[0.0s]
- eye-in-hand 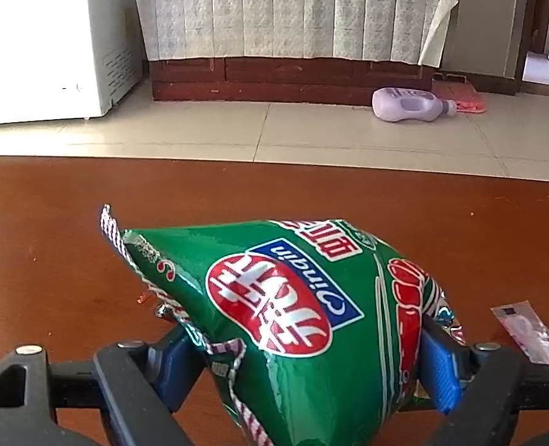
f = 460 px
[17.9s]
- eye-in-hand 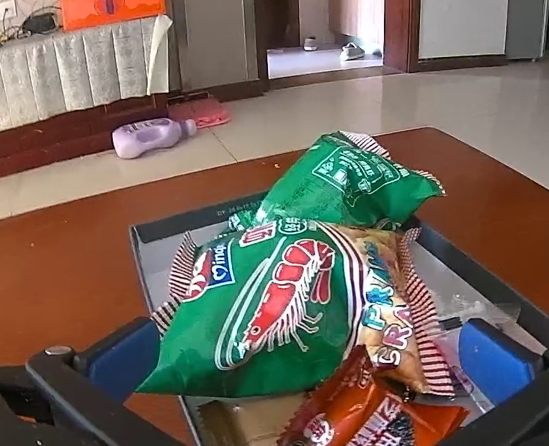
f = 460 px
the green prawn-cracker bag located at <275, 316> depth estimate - 16.7 cm.
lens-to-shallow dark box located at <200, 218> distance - 30.7 cm.
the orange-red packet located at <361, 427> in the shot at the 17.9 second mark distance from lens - 13.8 cm.
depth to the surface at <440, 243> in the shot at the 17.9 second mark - 25.9 cm.
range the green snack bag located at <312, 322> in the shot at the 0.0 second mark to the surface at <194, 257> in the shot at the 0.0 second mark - 3.5 cm.
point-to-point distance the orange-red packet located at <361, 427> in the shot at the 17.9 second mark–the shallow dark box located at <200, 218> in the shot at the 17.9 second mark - 19.9 cm.
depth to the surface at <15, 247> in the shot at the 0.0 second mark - 33.1 cm.
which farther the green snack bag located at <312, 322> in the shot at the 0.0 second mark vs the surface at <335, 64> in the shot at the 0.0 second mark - The surface at <335, 64> in the shot at the 0.0 second mark.
